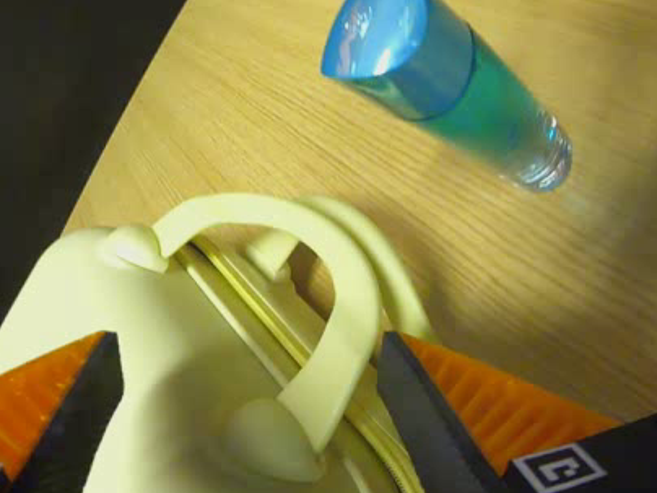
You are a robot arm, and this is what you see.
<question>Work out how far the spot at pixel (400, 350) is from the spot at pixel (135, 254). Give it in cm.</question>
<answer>15.5 cm</answer>
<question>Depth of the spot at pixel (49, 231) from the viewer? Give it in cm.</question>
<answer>63.5 cm</answer>
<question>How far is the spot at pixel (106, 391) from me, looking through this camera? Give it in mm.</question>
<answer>140 mm</answer>
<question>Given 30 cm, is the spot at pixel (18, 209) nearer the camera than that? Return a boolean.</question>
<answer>False</answer>
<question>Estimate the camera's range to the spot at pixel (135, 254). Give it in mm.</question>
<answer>248 mm</answer>
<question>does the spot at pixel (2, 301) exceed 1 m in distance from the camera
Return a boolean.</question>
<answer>False</answer>
